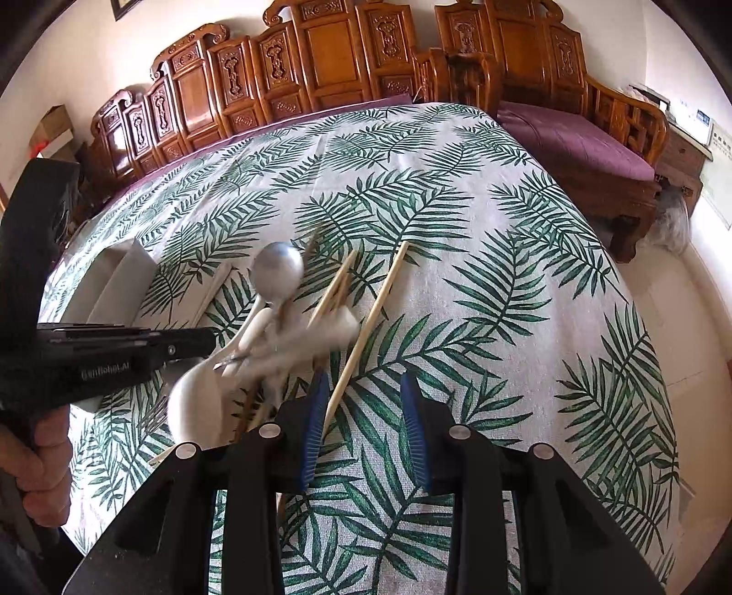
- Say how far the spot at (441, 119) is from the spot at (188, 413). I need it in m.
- My estimate is 0.548 m.
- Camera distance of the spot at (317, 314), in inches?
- The spot at (317, 314) sits about 7.6 in away.
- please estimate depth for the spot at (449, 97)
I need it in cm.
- 50.2 cm or so.
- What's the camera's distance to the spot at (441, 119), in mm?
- About 412 mm.
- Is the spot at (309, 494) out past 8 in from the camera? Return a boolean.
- false
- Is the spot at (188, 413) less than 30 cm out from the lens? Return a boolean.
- true
